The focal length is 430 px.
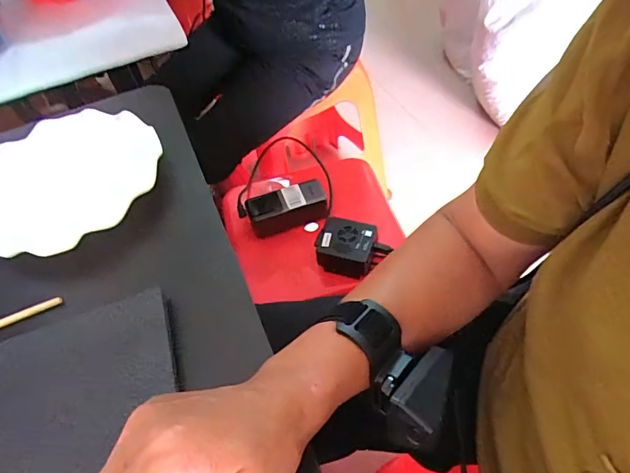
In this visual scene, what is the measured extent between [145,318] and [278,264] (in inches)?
15.47

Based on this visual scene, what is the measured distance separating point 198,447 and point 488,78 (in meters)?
1.505

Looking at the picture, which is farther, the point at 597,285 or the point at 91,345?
the point at 91,345

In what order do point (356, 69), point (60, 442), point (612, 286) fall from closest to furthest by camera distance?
point (612, 286) < point (60, 442) < point (356, 69)

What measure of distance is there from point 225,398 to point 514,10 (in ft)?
4.598

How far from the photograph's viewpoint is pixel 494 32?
1.311 metres

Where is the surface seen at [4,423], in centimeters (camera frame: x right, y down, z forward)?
(-20.7, 12.5, 28.7)

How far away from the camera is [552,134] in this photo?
24.2cm

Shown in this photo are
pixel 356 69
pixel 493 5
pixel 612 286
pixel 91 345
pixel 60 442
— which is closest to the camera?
pixel 612 286

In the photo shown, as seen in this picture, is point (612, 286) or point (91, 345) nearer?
point (612, 286)

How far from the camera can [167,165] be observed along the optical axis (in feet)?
1.368

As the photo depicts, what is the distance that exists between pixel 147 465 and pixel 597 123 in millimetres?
267

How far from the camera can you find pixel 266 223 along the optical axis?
2.292 ft

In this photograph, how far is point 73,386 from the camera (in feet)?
0.982

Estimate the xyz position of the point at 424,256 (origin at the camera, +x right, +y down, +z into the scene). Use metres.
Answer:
(0.082, 0.015, 0.324)

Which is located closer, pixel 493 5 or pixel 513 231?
pixel 513 231

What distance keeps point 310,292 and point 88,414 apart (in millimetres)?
418

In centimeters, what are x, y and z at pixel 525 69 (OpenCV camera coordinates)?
(66.1, -52.2, 135.1)

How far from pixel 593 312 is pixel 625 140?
0.091 meters

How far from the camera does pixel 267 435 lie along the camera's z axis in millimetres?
208

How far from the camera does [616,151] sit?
0.216 meters

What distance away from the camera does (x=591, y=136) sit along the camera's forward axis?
8.96 inches

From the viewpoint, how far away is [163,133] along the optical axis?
0.435m
